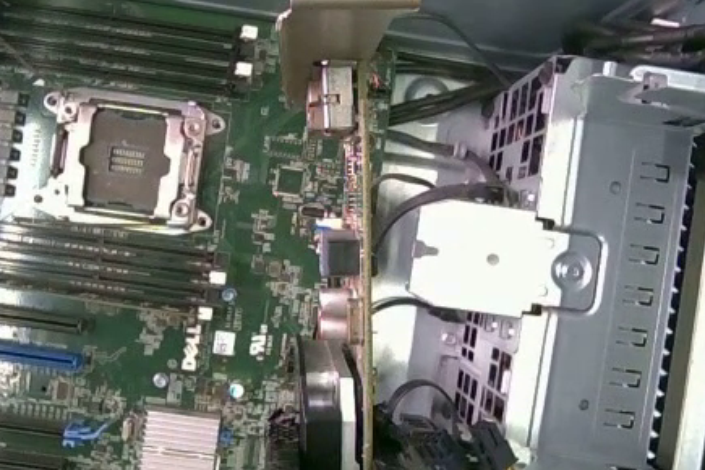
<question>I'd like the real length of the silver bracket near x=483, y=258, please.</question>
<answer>Around 8.5 cm.</answer>
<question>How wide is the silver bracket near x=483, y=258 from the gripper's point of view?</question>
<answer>Around 4.9 cm.</answer>
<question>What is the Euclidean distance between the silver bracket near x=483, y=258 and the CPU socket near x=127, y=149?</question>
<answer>Around 20.3 cm.</answer>
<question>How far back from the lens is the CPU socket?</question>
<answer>Around 35.9 cm.</answer>
